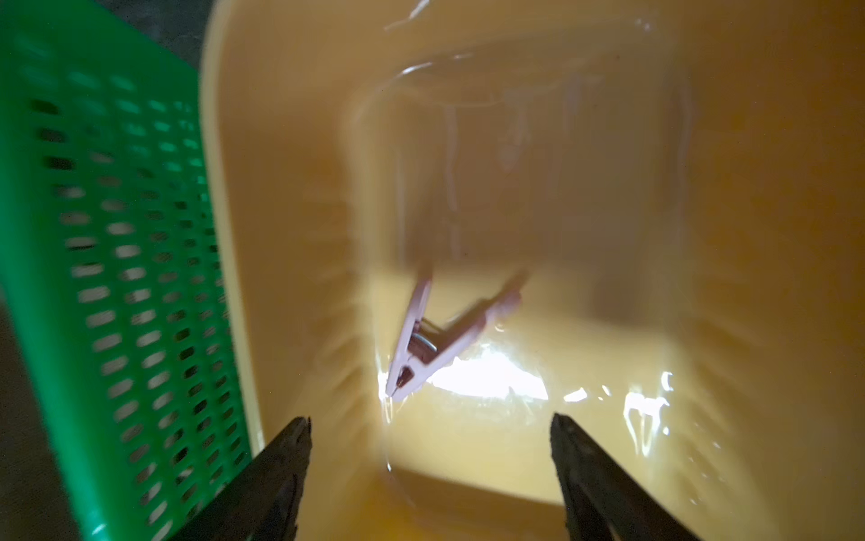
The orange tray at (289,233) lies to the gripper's left.
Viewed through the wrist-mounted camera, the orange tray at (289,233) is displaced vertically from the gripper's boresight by forty-seven millimetres up.
